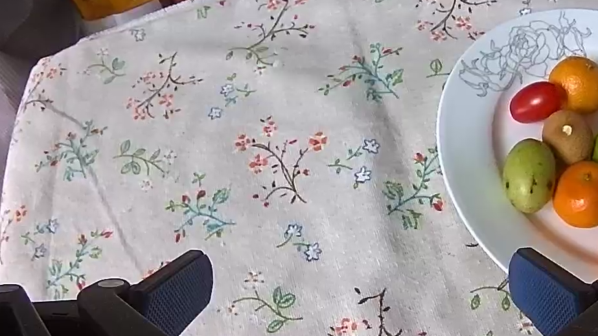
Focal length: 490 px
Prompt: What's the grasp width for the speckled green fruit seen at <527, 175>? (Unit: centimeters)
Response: 2.6 cm.

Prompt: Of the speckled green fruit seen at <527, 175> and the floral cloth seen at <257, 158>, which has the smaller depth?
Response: The speckled green fruit.

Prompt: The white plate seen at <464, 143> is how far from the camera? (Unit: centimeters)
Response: 24.1 cm.

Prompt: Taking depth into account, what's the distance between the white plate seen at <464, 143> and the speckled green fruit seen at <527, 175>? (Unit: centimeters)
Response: 4.1 cm.

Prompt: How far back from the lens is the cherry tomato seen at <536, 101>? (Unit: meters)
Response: 0.238 m.

